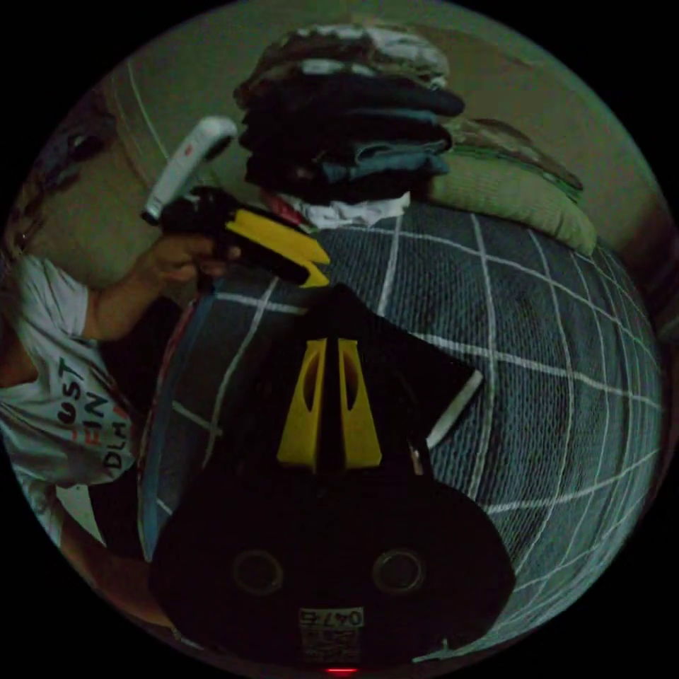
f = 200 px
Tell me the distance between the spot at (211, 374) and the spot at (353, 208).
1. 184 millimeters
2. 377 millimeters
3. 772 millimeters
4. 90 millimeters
2
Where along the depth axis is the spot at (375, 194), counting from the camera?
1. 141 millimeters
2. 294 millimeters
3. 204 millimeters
2
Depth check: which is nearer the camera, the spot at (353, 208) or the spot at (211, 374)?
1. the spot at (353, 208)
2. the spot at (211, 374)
2
